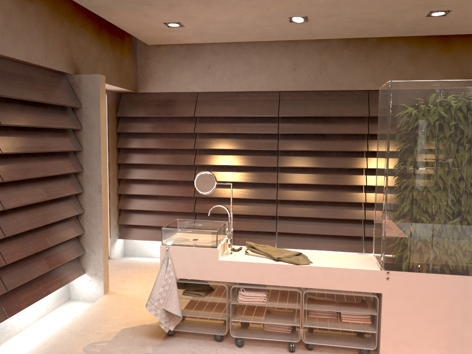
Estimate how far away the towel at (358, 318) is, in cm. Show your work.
Edge pixels: (341, 317), (371, 319)
Actual span ≈ 21.7 cm
Span in the image = √((371 − 341)² + (319 − 317)²) = 30 px
Focal length ≈ 410 px
Distance from the camera = focal length × actual span ÷ span in the image = 410 × 21.7 ÷ 30 = 296.6 cm
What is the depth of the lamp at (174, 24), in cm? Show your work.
Edge pixels: (165, 25), (182, 24)
Actual span ≈ 15.7 cm
Span in the image = √((182 − 165)² + (25 − 24)²) = 17 px
Distance from the camera = focal length × actual span ÷ span in the image = 410 × 15.7 ÷ 17 = 378.6 cm
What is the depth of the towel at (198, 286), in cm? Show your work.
Edge pixels: (185, 286), (210, 288)
Actual span ≈ 19.2 cm
Span in the image = √((210 − 185)² + (288 − 286)²) = 25 px
Distance from the camera = focal length × actual span ÷ span in the image = 410 × 19.2 ÷ 25 = 314.9 cm
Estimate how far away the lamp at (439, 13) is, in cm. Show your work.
Edge pixels: (427, 14), (449, 13)
Actual span ≈ 18.1 cm
Span in the image = √((449 − 427)² + (14 − 13)²) = 22 px
Distance from the camera = focal length × actual span ÷ span in the image = 410 × 18.1 ÷ 22 = 337.3 cm
